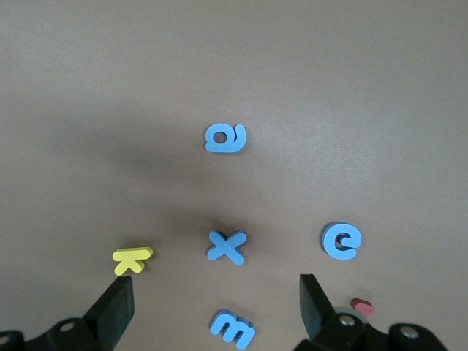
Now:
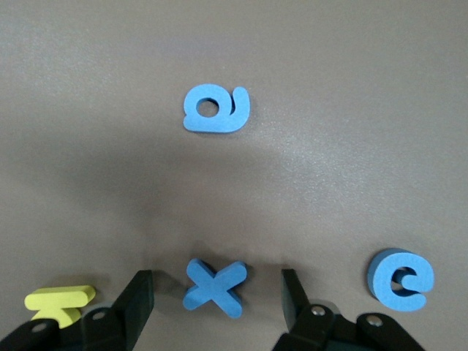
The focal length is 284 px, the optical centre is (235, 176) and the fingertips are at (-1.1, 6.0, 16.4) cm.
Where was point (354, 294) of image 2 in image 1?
[313, 250]
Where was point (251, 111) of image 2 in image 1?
[247, 138]
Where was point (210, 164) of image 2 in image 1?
[222, 171]
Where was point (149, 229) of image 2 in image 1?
[185, 211]
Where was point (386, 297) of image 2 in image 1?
[332, 252]
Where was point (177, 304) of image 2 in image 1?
[203, 256]
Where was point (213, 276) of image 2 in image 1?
[225, 240]
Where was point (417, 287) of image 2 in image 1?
[351, 244]
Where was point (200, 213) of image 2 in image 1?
[217, 201]
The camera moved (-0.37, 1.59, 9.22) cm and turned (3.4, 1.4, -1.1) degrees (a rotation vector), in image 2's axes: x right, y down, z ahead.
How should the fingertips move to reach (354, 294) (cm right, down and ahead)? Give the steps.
Match in image 1: (313, 250)
Lens distortion: small
With the camera's turn undone = (313, 250) rotated by (-3.4, -1.4, 1.1) degrees = (305, 269)
Shift in x = 305 − 354 = -49 px
Pixels from centre = 305 − 235 = 70 px
Depth = (focal length × move right − pixels from centre × move ahead) ÷ shift = (284 × (-0.37) − 70 × 9.22) ÷ (-49) = (-105.08 − 645.4) ÷ (-49) = -750.48 ÷ (-49) = 15.3 cm
Right of the camera = (x − centre x) × depth ÷ focal length = (354 − 235) × 15.3 ÷ 284 = 6.4 cm
Down from the camera = (y − centre y) × depth ÷ focal length = (294 − 176) × 15.3 ÷ 284 = 6.4 cm
From the fingertips = (right, down, depth) − fingertips = (6.4, 6.4, 15.3) − (-1.1, 6.0, 16.4) = (7.5, 0.4, -1.1) cm
Would the fingertips close on that exact spot? no
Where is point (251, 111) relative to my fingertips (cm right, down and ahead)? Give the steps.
Match in image 1: (247, 138)
Lens distortion: small
With the camera's turn undone = (247, 138) rotated by (-3.4, -1.4, 1.1) degrees = (241, 155)
Shift in y = 155 − 111 = 44 px
Pixels from centre = 155 − 176 = -21 px
Depth = (focal length × move down − pixels from centre × move ahead) ÷ shift = (284 × 1.59 − (-21) × 9.22) ÷ 44 = (451.56 − (-193.62)) ÷ 44 = 645.18 ÷ 44 = 14.7 cm
Right of the camera = (x − centre x) × depth ÷ focal length = (251 − 235) × 14.7 ÷ 284 = 0.8 cm
Down from the camera = (y − centre y) × depth ÷ focal length = (111 − 176) × 14.7 ÷ 284 = -3.4 cm
From the fingertips = (right, down, depth) − fingertips = (0.8, -3.4, 14.7) − (-1.1, 6.0, 16.4) = (1.9, -9.4, -1.7) cm
Would the fingertips close on that exact spot? no
